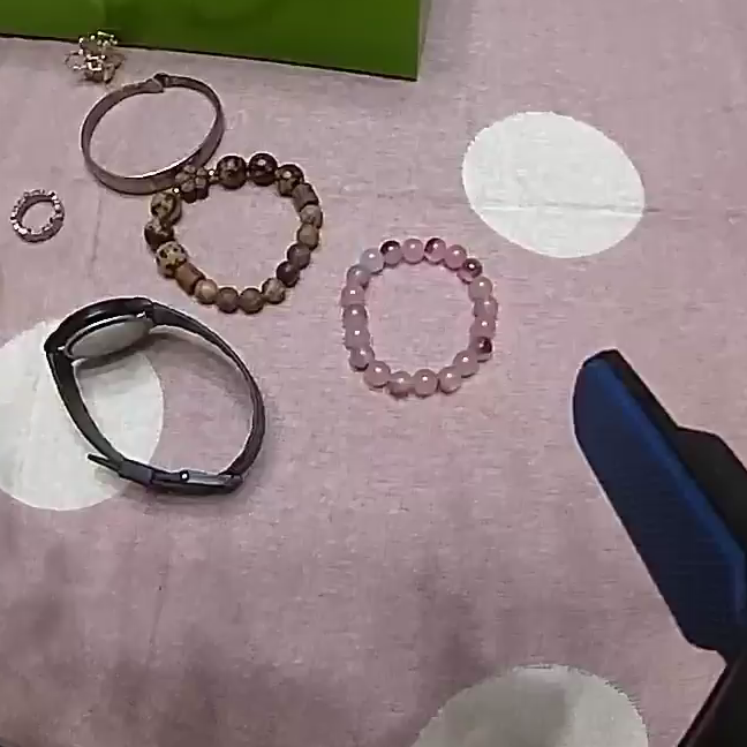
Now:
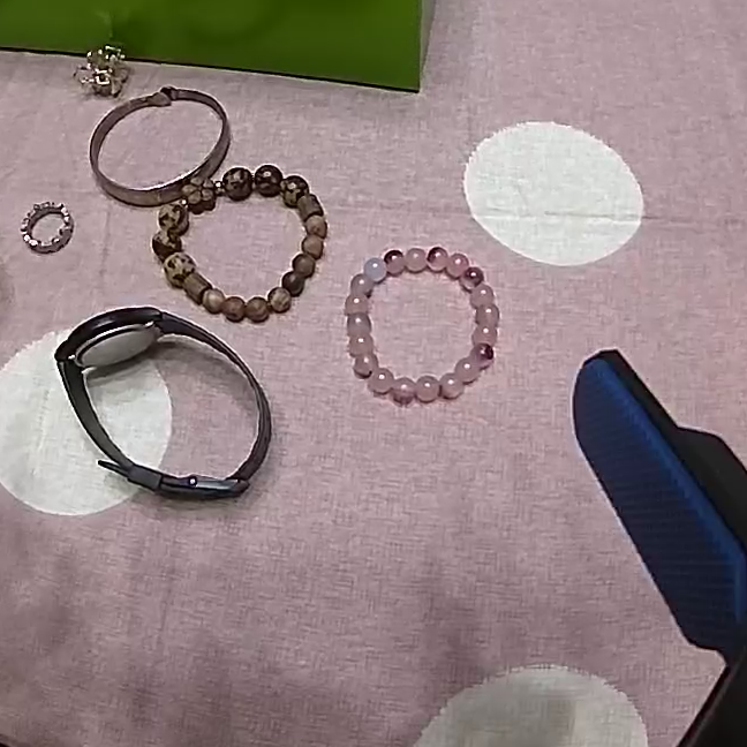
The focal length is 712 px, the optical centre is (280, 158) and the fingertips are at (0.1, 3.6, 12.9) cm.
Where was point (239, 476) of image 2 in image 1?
[232, 471]
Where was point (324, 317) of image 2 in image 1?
[320, 308]
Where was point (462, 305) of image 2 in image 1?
[460, 297]
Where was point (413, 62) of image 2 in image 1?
[412, 50]
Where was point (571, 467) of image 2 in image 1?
[571, 463]
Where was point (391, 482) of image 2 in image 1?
[389, 477]
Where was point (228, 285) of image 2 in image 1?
[222, 275]
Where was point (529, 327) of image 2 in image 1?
[529, 320]
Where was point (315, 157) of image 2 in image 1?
[311, 145]
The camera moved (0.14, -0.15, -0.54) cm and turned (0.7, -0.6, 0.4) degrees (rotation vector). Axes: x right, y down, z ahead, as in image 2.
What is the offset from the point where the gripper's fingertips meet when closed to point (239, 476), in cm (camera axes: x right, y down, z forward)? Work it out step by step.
Match in image 1: (232, 471)
Lens distortion: too large to triangulate
Depth ≈ 20.4 cm
Right of the camera ≈ -1.3 cm
Down from the camera ≈ 9.8 cm
From the fingertips = (right, down, depth) − fingertips = (-1.3, 9.8, 20.4) − (0.1, 3.6, 12.9) = (-1.4, 6.2, 7.5) cm
Between the fingers? no
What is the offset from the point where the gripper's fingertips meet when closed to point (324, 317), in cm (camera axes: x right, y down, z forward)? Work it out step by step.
Match in image 1: (320, 308)
Lens distortion: small
With the camera's turn undone = (320, 308) rotated by (-0.7, 0.6, -0.4) degrees = (329, 317)
Shift in x = 329 − 324 = 5 px, too small to triangulate
Depth ≈ 24.4 cm
Right of the camera ≈ 1.5 cm
Down from the camera ≈ 5.6 cm
From the fingertips = (right, down, depth) − fingertips = (1.5, 5.6, 24.4) − (0.1, 3.6, 12.9) = (1.4, 2.0, 11.5) cm
Between the fingers? no
